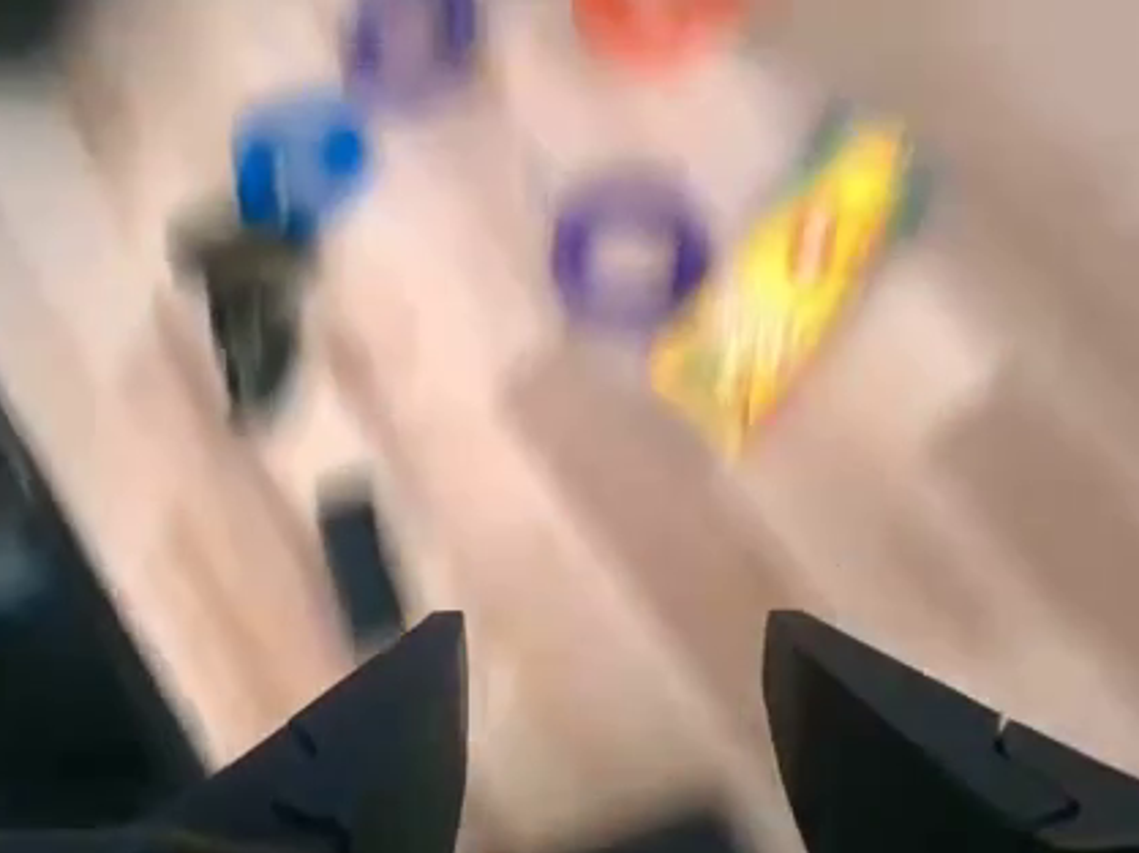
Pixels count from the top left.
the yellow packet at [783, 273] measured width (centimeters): 3.7
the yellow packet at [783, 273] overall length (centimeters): 9.9
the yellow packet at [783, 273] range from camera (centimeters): 26.6
